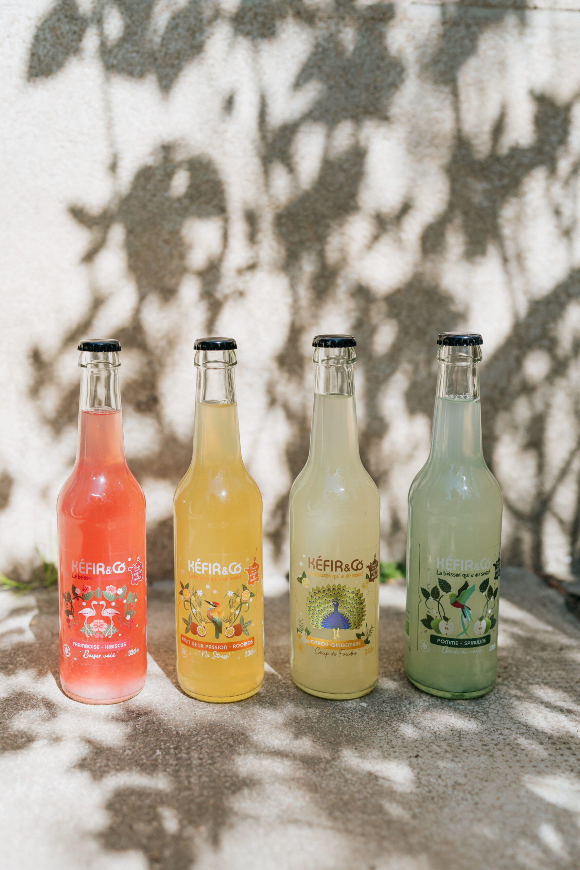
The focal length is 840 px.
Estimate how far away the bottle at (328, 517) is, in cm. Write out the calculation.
Endpoints: (335, 334), (333, 698)
Real size ≈ 24.6 cm
Size in pixels = √((335 − 333)² + (698 − 334)²) = 364 px
Depth = focal length × real size ÷ size in pixels = 840 × 24.6 ÷ 364 = 56.8 cm
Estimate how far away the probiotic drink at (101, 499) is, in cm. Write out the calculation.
Endpoints: (98, 339), (103, 703)
Real size ≈ 24.7 cm
Size in pixels = √((103 − 98)² + (703 − 339)²) = 364 px
Depth = focal length × real size ÷ size in pixels = 840 × 24.7 ÷ 364 = 57.0 cm
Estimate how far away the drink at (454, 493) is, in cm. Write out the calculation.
Endpoints: (458, 332), (452, 698)
Real size ≈ 24.6 cm
Size in pixels = √((458 − 452)² + (698 − 332)²) = 366 px
Depth = focal length × real size ÷ size in pixels = 840 × 24.6 ÷ 366 = 56.5 cm
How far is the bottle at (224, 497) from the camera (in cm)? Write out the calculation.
Endpoints: (214, 336), (221, 701)
Real size ≈ 24.7 cm
Size in pixels = √((221 − 214)² + (701 − 336)²) = 365 px
Depth = focal length × real size ÷ size in pixels = 840 × 24.7 ÷ 365 = 56.8 cm
